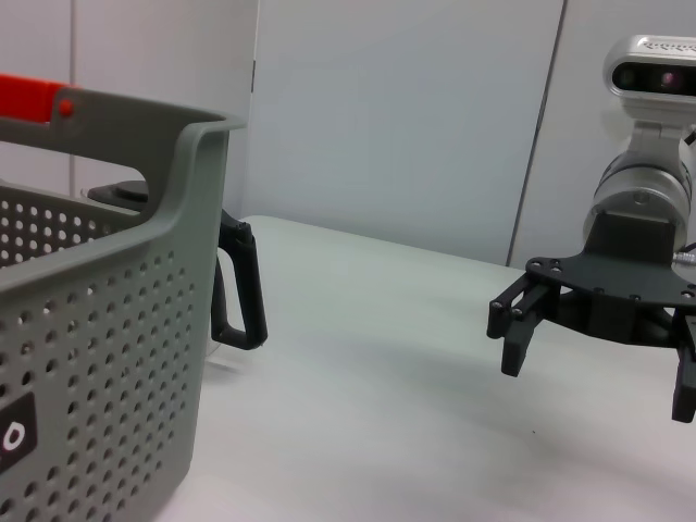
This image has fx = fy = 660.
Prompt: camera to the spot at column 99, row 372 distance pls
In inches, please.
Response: Around 9.6 in.

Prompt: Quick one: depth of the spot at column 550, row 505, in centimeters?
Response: 38.0 cm or so.

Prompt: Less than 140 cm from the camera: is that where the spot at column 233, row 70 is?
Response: Yes.

